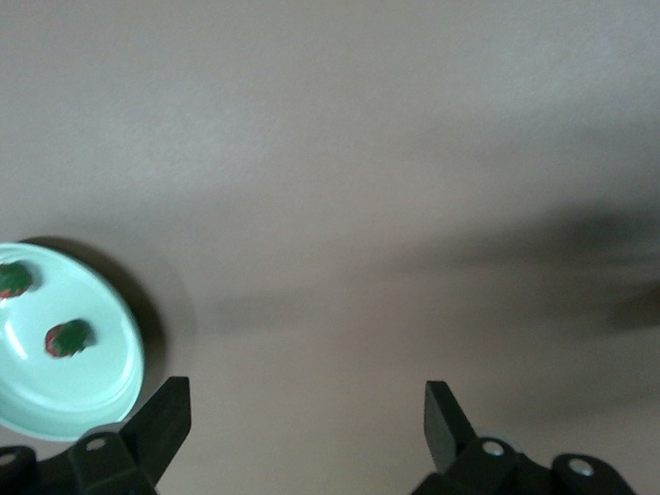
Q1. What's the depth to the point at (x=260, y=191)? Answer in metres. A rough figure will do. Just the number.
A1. 0.33

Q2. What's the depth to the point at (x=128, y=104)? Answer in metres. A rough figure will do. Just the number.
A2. 0.31

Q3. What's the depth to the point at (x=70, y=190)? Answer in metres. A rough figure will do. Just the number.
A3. 0.34

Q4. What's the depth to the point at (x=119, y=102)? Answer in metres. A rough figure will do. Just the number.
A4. 0.31

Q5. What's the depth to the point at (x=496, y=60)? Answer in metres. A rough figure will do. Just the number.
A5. 0.28

